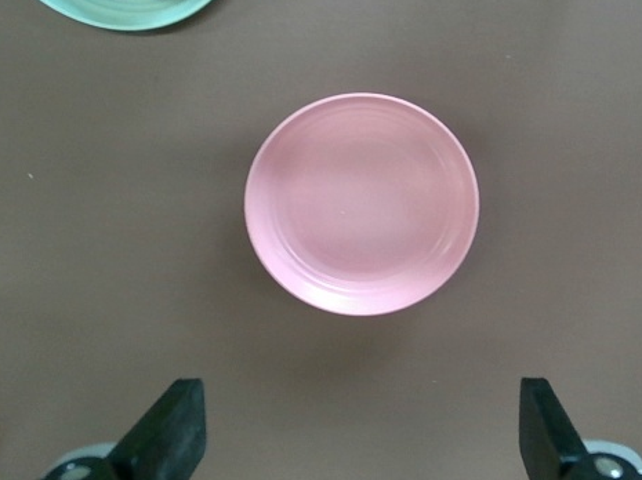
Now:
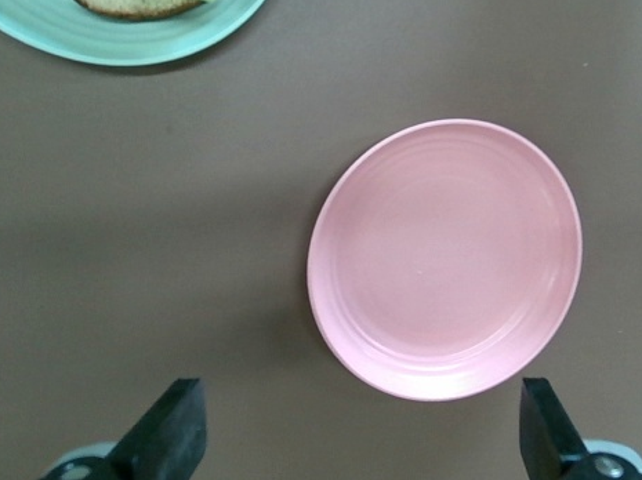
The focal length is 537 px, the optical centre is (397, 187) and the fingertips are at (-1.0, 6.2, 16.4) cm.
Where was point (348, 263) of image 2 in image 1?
[284, 200]
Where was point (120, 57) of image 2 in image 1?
[119, 23]
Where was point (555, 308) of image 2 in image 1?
[454, 253]
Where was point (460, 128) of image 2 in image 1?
[379, 101]
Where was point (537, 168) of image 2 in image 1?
[443, 140]
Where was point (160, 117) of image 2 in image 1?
[148, 70]
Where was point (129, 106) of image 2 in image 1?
[127, 59]
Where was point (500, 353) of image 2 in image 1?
[407, 285]
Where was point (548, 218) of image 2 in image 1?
[451, 181]
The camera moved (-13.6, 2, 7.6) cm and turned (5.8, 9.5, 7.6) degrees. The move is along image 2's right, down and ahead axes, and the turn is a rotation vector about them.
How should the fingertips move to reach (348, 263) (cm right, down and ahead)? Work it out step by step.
In image 1: (284, 200)
Lens distortion: small
Without the rotation = (284, 200) rotated by (-5.8, -9.5, -7.6) degrees = (192, 279)
Parallax in x = 192 - 348 = -156 px
Pixels from centre = 192 - 397 = -205 px
Depth = (focal length × move right - pixels from centre × move ahead) / parallax = (537 × (-13.6) - (-205) × 7.6) / (-156) = (-7303.2 - (-1558)) / (-156) = -5745.2 / (-156) = 36.8 cm
Right of the camera = (x - centre x) × depth / focal length = (348 - 397) × 36.8 / 537 = -3.4 cm
Down from the camera = (y - centre y) × depth / focal length = (263 - 187) × 36.8 / 537 = 5.2 cm
From the fingertips = (right, down, depth) - fingertips = (-3.4, 5.2, 36.8) - (-1.0, 6.2, 16.4) = (-2.4, -1.0, 20.4) cm
Between the fingers? no
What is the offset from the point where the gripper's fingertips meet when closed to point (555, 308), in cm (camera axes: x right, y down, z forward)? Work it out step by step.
In image 1: (454, 253)
Lens distortion: small
Without the rotation = (454, 253) rotated by (-5.8, -9.5, -7.6) degrees = (377, 306)
Parallax in x = 377 - 555 = -178 px
Pixels from centre = 377 - 397 = -20 px
Depth = (focal length × move right - pixels from centre × move ahead) / parallax = (537 × (-13.6) - (-20) × 7.6) / (-178) = (-7303.2 - (-152)) / (-178) = -7151.2 / (-178) = 40.2 cm
Right of the camera = (x - centre x) × depth / focal length = (555 - 397) × 40.2 / 537 = 11.8 cm
Down from the camera = (y - centre y) × depth / focal length = (308 - 187) × 40.2 / 537 = 9.1 cm
From the fingertips = (right, down, depth) - fingertips = (11.8, 9.1, 40.2) - (-1.0, 6.2, 16.4) = (12.8, 2.9, 23.8) cm
Between the fingers? no
